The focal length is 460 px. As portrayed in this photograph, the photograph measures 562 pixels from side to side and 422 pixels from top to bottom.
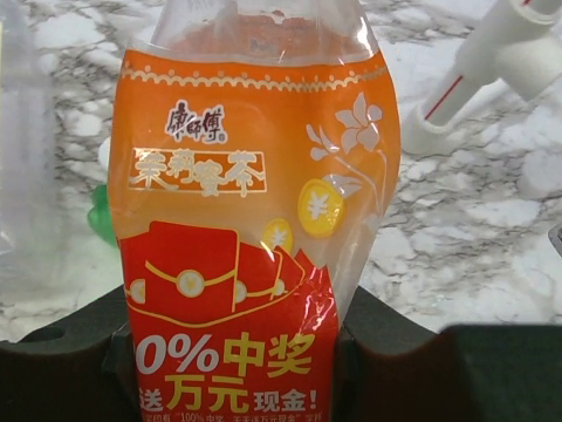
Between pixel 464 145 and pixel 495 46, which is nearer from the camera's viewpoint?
pixel 495 46

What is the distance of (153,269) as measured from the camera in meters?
0.073

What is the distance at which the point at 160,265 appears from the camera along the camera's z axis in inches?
2.87

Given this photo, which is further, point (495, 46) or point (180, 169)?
point (495, 46)

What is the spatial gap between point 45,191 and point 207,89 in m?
0.271

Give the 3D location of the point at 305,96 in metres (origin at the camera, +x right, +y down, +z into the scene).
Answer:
(0.004, -0.021, 0.082)

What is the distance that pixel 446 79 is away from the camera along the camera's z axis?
333 mm

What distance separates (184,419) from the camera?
0.079m

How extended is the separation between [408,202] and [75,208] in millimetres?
271

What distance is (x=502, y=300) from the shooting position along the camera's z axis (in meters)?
0.385

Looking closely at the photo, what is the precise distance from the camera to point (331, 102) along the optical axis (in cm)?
8.5

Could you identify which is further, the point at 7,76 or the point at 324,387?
the point at 7,76

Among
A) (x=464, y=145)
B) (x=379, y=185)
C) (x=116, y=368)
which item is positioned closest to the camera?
(x=116, y=368)

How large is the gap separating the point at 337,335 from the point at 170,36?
5.9 centimetres

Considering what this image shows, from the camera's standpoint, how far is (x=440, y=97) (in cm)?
34.3

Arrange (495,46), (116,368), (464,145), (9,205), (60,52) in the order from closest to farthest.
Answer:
(116,368), (9,205), (495,46), (60,52), (464,145)

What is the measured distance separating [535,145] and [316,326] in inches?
18.00

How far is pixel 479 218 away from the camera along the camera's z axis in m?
0.409

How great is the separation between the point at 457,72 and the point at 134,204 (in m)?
0.301

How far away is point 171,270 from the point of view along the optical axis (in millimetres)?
73

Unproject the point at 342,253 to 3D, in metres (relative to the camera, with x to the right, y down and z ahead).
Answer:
(0.011, 0.007, 0.082)

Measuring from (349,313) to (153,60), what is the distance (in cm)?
5.7

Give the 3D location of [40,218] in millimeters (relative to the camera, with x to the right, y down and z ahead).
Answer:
(-152, 5, 285)
